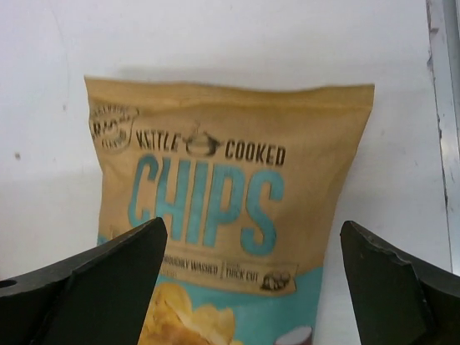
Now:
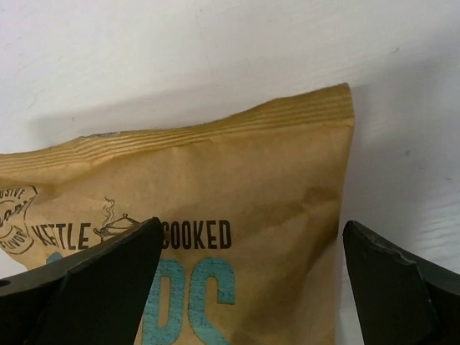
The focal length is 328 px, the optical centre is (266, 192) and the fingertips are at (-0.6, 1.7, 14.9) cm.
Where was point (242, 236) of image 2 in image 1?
[291, 161]
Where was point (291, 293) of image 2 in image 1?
[316, 203]
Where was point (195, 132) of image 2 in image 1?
[266, 97]
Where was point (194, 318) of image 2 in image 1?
[250, 207]
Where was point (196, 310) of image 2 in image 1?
[252, 202]
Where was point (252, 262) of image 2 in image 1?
[296, 178]
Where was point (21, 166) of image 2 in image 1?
[126, 95]
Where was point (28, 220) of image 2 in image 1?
[135, 126]
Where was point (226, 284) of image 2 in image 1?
[277, 188]
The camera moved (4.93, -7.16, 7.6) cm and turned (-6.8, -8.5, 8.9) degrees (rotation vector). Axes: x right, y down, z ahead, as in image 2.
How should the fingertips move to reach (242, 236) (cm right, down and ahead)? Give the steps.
In image 1: (291, 161)
Lens distortion: small
Corrected for the turn = (291, 161) rotated by (6.8, 8.5, -8.9) degrees = (333, 112)
Disparity in y = 112 - 236 = -124 px
Pixels from centre = 112 - 192 = -80 px
Depth = (focal length · move down - pixels from centre · move ahead) / disparity = (328 · (-7.16) - (-80) · 7.6) / (-124) = (-2348.48 - (-608)) / (-124) = -1740.48 / (-124) = 14.0 cm
Right of the camera = (x - centre x) · depth / focal length = (242 - 266) · 14.0 / 328 = -1.0 cm
Down from the camera = (y - centre y) · depth / focal length = (236 - 192) · 14.0 / 328 = 1.9 cm
Offset = (right, down, depth) - fingertips = (-1.0, 1.9, 14.0) - (-0.6, 1.7, 14.9) = (-0.4, 0.2, -0.9) cm
Between the fingers? yes
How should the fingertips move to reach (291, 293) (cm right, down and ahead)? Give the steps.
In image 1: (316, 203)
Lens distortion: small
Corrected for the turn = (316, 203) rotated by (6.8, 8.5, -8.9) degrees = (366, 152)
Disparity in y = 152 - 293 = -141 px
Pixels from centre = 152 - 192 = -40 px
Depth = (focal length · move down - pixels from centre · move ahead) / disparity = (328 · (-7.16) - (-40) · 7.6) / (-141) = (-2348.48 - (-304)) / (-141) = -2044.48 / (-141) = 14.5 cm
Right of the camera = (x - centre x) · depth / focal length = (291 - 266) · 14.5 / 328 = 1.1 cm
Down from the camera = (y - centre y) · depth / focal length = (293 - 192) · 14.5 / 328 = 4.5 cm
Offset = (right, down, depth) - fingertips = (1.1, 4.5, 14.5) - (-0.6, 1.7, 14.9) = (1.7, 2.8, -0.4) cm
Between the fingers? maybe
